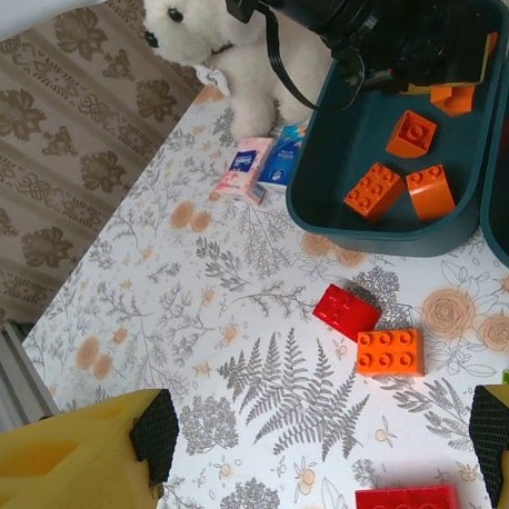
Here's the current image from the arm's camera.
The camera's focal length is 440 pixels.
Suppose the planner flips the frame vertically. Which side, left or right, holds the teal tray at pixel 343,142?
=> Right.
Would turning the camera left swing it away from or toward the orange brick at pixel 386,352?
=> Away from.
